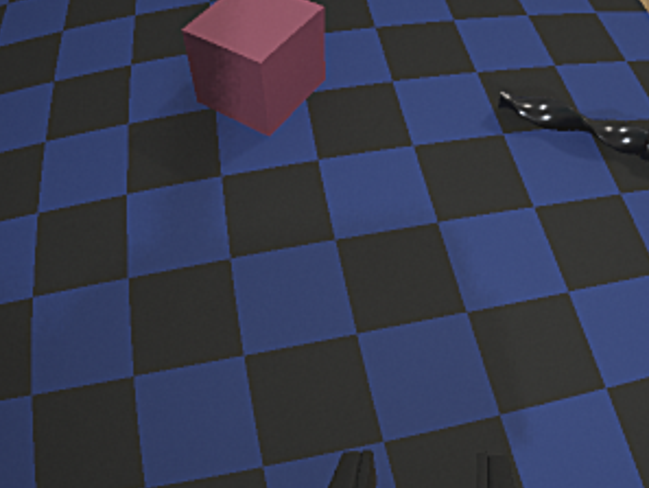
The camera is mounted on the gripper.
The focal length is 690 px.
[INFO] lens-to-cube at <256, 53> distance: 19.6cm
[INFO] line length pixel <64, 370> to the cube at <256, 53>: 10.3cm
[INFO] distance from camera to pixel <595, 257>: 19.0cm
